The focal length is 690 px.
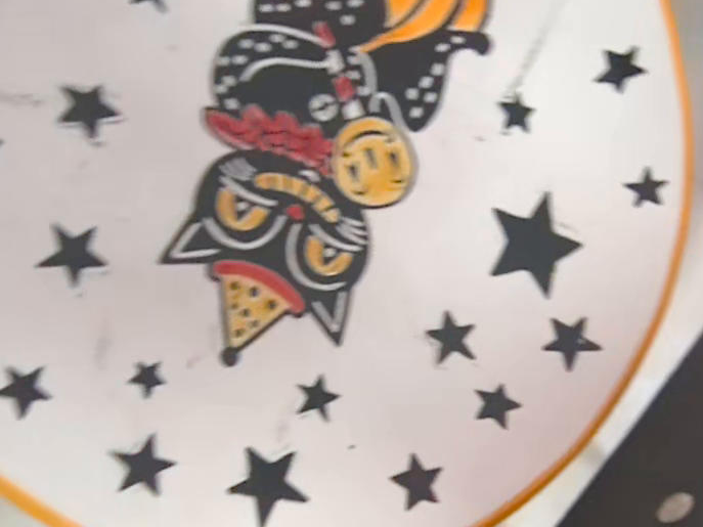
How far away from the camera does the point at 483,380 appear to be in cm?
18.4

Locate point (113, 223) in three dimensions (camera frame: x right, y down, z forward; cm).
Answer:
(-5.8, -0.8, 17.1)

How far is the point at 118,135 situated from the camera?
0.175 m

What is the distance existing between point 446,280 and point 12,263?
109 mm

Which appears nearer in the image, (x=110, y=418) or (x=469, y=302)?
(x=110, y=418)

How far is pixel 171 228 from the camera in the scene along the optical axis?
0.175 meters

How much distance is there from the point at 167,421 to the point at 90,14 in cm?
9.3

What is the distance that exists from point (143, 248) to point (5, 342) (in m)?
0.038

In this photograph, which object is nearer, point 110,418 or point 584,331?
point 110,418

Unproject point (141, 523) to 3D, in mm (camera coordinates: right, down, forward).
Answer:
(-49, 57, 152)

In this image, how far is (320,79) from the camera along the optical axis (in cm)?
19.3

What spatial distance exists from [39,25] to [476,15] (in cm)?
11.2

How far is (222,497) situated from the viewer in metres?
0.160

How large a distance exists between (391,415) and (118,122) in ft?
0.315

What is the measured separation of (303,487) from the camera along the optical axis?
0.166 meters

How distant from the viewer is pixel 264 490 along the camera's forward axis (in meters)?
0.164

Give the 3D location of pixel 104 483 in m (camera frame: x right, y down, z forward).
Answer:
(-0.057, 0.048, 0.153)

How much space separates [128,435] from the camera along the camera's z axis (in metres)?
0.160

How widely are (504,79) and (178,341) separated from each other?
112 millimetres

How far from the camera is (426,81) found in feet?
0.655
